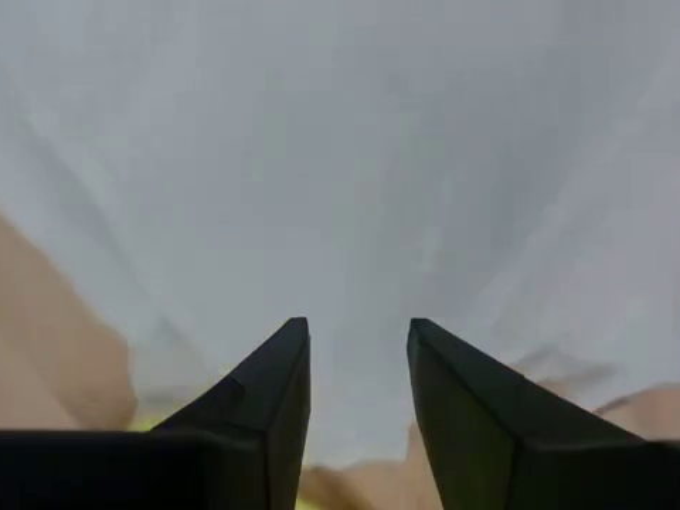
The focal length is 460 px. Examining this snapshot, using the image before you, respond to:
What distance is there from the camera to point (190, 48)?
159 millimetres

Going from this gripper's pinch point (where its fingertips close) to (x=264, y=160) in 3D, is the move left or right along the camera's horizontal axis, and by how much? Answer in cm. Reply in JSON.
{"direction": "left", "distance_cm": 3.3}

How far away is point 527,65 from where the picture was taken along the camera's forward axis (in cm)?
16.5

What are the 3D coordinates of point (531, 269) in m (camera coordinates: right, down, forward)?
(0.078, 0.006, 0.192)

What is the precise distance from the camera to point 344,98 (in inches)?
6.56

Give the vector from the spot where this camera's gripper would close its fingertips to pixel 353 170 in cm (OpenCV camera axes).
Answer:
(0.1, -5.1, 6.6)

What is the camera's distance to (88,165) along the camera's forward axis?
172mm

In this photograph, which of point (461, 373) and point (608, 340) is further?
point (608, 340)

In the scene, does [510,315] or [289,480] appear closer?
[289,480]

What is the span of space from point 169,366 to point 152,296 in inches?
1.38

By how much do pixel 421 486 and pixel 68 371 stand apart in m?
0.180

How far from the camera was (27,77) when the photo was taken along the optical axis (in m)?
0.160

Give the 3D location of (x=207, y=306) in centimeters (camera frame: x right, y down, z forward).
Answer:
(-5.7, 2.2, 19.5)

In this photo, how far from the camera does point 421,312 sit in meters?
0.198

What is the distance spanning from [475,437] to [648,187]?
156mm

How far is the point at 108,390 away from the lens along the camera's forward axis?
208mm

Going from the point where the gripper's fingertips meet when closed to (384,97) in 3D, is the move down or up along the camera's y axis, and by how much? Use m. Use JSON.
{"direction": "up", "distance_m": 0.076}

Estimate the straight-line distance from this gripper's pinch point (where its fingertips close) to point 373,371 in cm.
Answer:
10.4

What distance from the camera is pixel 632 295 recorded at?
0.646ft

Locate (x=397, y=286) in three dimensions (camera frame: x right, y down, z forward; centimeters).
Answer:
(2.3, 1.3, 19.3)

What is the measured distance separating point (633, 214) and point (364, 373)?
0.414 ft

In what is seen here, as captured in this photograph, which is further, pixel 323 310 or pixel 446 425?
pixel 323 310

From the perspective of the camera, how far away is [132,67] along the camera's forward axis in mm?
160

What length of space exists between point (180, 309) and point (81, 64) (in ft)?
0.335

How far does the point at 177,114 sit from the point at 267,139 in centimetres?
3.4
